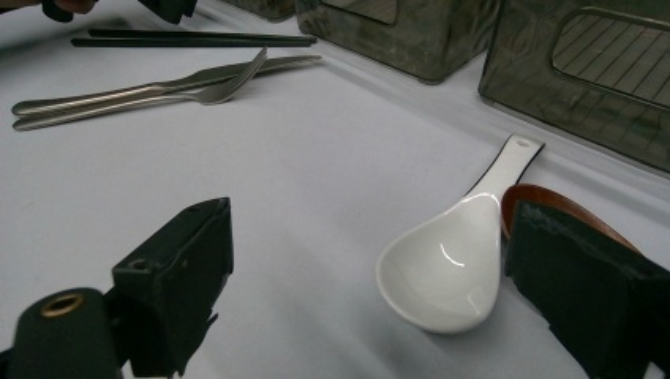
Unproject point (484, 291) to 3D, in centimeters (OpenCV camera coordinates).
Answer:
(5.3, 3.6, 12.1)

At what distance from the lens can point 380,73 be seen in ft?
0.81

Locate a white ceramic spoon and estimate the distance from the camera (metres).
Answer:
(446,269), 0.135 metres

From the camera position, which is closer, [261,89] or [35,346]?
[35,346]

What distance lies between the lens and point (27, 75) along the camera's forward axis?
301 millimetres

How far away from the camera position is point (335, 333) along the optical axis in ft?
0.42

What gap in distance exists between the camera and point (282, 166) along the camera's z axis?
0.19 metres

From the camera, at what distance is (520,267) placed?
0.09m

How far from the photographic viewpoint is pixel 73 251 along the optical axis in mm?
168

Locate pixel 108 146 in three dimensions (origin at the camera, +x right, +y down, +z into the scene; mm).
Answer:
(-148, -28, 223)

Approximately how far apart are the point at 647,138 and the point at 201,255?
0.20 m

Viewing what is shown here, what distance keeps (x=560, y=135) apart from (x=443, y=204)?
8.5 cm

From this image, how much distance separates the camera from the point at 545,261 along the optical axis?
0.257ft

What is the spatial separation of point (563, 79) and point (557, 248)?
0.443 ft

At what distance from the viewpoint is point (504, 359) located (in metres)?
0.12

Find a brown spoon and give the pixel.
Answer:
(555,199)

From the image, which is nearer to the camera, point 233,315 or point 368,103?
point 233,315

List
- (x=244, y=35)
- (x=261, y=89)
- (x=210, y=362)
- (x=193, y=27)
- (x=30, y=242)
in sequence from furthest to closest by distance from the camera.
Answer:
(x=193, y=27), (x=244, y=35), (x=261, y=89), (x=30, y=242), (x=210, y=362)

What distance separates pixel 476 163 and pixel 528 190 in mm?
40
